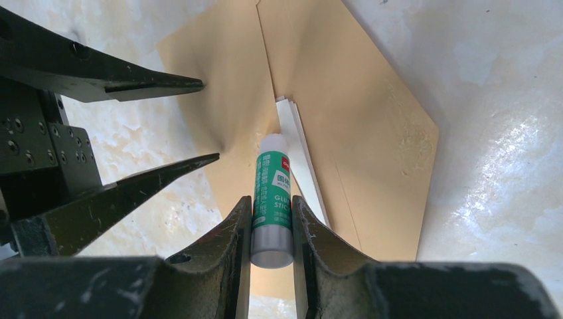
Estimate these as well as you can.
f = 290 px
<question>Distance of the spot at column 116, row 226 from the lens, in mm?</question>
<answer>339 mm</answer>
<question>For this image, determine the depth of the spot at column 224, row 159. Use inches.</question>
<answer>8.6 in</answer>
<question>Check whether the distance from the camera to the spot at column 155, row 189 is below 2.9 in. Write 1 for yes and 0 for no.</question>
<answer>0</answer>
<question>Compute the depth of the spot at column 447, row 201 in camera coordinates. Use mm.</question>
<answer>151 mm</answer>
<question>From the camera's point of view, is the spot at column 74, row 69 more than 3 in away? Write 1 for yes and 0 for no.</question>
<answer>1</answer>
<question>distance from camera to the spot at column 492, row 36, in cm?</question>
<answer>12.1 cm</answer>
